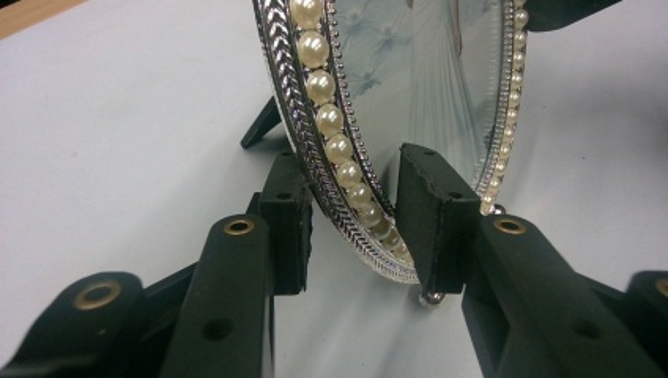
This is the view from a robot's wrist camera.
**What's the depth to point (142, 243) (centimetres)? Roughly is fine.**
16cm

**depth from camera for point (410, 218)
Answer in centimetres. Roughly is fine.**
9cm

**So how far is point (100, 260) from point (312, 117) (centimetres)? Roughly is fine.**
14cm

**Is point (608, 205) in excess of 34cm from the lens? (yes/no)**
no

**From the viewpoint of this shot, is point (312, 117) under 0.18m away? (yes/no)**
yes

